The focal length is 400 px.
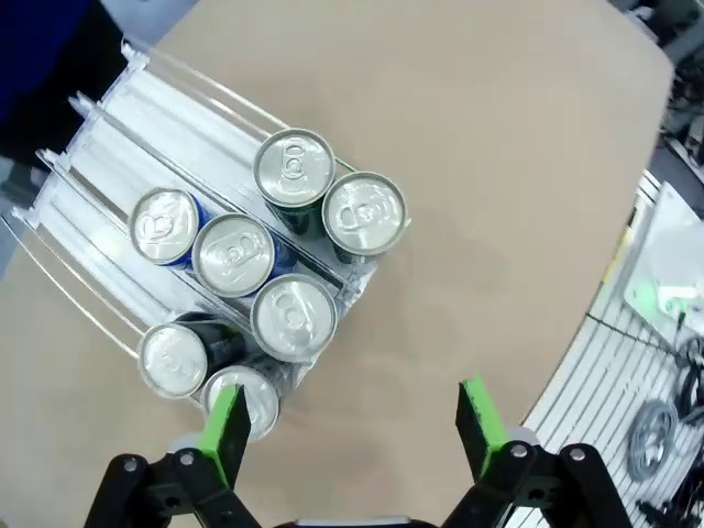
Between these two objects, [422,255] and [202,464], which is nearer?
[202,464]

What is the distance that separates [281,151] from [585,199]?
1.143 ft

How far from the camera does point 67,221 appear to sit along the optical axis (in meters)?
0.36

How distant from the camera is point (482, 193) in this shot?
0.39 meters

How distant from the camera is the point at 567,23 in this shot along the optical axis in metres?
0.42

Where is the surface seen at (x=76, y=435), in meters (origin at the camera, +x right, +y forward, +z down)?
(-0.321, 0.349, 0.194)

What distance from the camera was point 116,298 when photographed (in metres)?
0.36

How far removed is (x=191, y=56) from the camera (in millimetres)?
387

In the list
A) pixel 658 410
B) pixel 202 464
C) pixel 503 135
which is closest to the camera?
pixel 202 464

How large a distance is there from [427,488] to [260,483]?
17.3 centimetres

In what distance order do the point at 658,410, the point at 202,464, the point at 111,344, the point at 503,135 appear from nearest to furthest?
the point at 202,464 < the point at 111,344 < the point at 503,135 < the point at 658,410

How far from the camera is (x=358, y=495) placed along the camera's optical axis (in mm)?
361

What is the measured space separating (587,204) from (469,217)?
154 millimetres

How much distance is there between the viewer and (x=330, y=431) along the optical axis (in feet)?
1.20

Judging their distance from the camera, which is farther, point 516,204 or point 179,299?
point 516,204

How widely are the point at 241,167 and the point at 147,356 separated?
20.8cm

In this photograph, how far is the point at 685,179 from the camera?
4.582 ft

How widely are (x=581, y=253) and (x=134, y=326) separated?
48.5 cm

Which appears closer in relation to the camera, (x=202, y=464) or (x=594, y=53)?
(x=202, y=464)

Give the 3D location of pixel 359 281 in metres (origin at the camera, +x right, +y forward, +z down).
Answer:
(0.005, 0.369, 0.013)

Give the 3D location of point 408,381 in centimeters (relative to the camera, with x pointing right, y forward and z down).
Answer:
(5.3, 37.3, 11.1)

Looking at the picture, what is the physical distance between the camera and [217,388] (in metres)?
0.24

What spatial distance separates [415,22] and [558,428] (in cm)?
59.0
